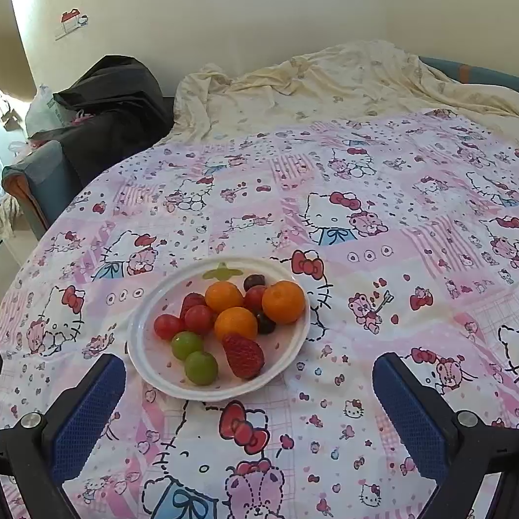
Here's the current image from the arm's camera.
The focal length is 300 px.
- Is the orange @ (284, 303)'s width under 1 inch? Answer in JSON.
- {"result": false}
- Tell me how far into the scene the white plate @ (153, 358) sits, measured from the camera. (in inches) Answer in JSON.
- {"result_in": 11.8}
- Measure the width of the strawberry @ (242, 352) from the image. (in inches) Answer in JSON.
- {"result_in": 1.3}
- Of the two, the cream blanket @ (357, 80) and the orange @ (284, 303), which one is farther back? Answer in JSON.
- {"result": "cream blanket"}
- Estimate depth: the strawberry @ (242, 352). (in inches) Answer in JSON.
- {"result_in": 10.4}
